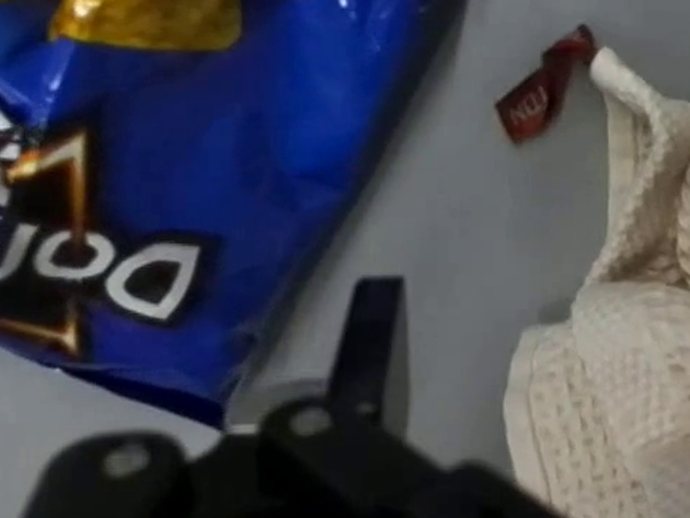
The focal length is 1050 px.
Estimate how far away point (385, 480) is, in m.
0.102
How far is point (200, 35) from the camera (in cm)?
20.3
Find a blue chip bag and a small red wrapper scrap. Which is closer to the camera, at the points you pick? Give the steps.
Blue chip bag: at (283, 108), depth ~ 22.0 cm
Small red wrapper scrap: at (545, 88), depth ~ 25.2 cm
Compare the depths: 22.0 < 25.2
Closer to the camera: blue chip bag
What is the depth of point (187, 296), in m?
0.225
